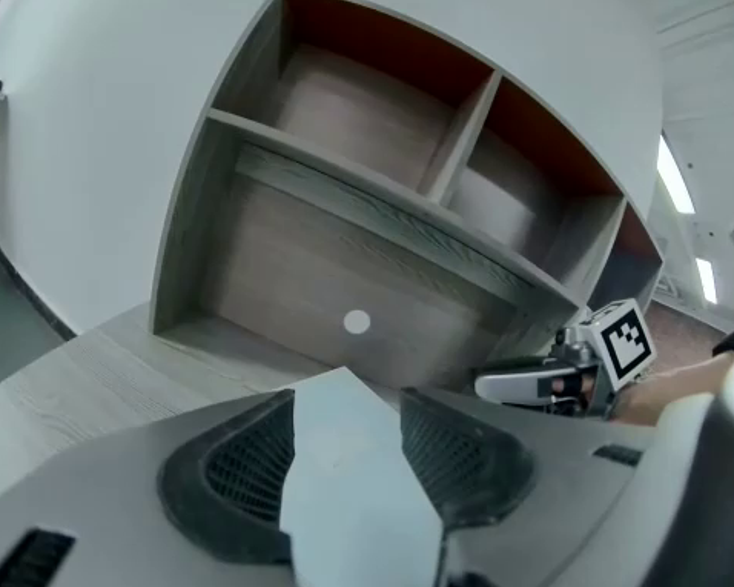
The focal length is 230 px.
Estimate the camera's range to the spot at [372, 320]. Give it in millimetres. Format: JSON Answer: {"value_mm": 447}
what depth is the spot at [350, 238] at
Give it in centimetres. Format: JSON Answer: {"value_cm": 39.2}
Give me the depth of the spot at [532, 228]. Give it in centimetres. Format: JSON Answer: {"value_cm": 41.2}
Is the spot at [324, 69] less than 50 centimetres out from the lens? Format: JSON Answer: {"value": true}
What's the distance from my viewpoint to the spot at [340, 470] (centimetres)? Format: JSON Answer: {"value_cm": 21.1}
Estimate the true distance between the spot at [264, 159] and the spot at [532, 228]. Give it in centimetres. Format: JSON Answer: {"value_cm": 51.7}
